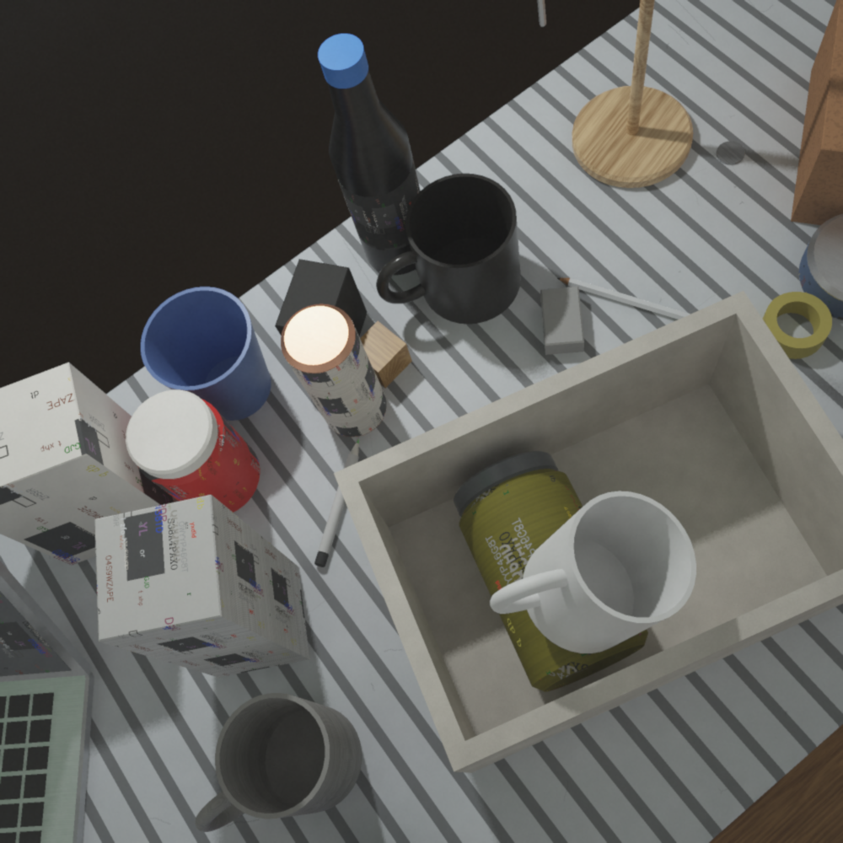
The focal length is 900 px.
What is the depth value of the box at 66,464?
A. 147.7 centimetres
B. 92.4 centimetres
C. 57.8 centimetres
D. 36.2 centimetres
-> C. 57.8 centimetres
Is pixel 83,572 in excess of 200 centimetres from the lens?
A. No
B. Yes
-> A. No
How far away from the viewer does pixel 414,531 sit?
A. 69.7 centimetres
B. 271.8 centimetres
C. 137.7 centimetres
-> A. 69.7 centimetres
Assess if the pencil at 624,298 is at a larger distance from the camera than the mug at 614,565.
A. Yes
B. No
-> A. Yes
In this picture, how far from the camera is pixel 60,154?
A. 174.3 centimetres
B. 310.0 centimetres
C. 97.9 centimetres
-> C. 97.9 centimetres
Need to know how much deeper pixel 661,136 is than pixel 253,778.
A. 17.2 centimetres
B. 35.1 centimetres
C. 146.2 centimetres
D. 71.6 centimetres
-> A. 17.2 centimetres
